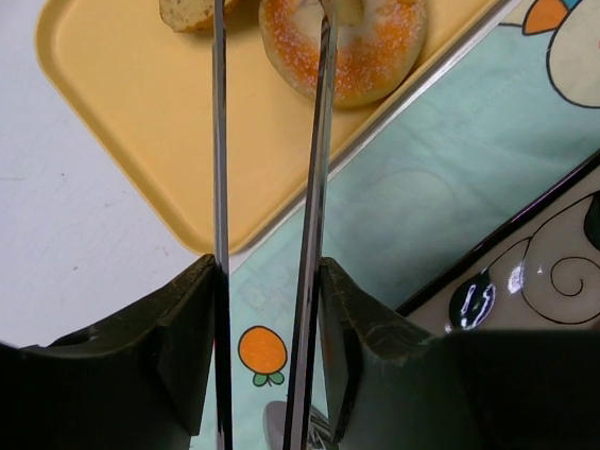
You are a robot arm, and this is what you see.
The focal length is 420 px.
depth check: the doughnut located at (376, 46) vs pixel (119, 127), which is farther Pixel (119, 127) is further.
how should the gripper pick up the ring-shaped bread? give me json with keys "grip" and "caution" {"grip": "close gently on opposite sides of the ring, or on one side with a finger through the hole", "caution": "don't squeeze hard, since bread can get squashed or torn"}
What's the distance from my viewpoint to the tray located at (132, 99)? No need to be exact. That's 280 millimetres.
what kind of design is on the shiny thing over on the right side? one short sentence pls it has thin black swirls with dark leaf-like or teardrop shapes on a pale background.
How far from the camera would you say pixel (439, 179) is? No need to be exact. Somewhere near 228 millimetres.
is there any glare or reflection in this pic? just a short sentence yes, there are bright white reflections on the glossy patterned item at the right.
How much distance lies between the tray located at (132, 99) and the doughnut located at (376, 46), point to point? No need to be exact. approx 172 millimetres
